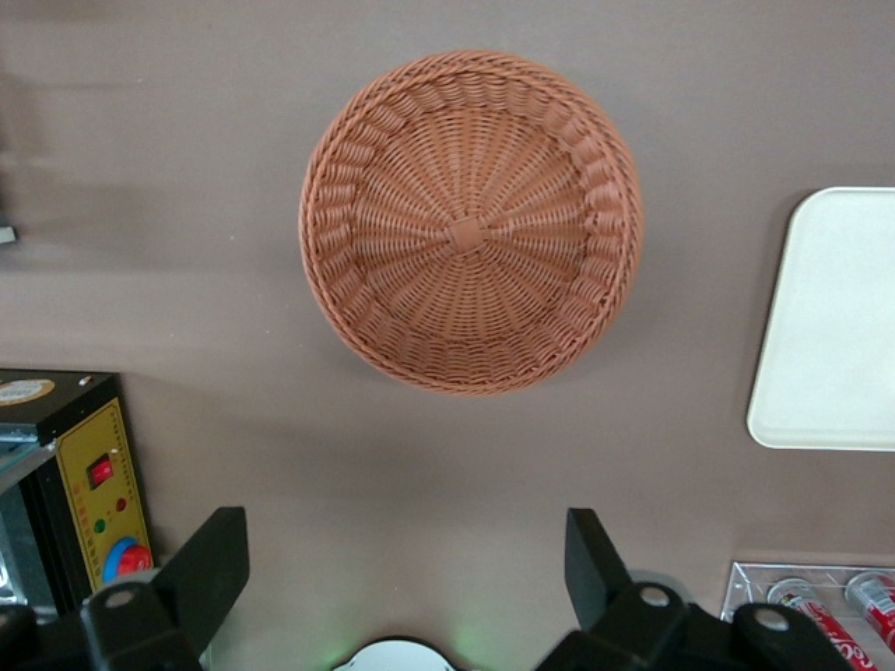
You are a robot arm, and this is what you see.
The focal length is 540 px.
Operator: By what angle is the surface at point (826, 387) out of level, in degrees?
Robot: 0
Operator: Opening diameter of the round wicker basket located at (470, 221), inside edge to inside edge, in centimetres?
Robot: 27.5
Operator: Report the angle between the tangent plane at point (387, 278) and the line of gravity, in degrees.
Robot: 87
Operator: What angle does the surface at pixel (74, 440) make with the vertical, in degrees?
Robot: 1
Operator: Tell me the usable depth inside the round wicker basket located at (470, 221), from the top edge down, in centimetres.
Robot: 4.3
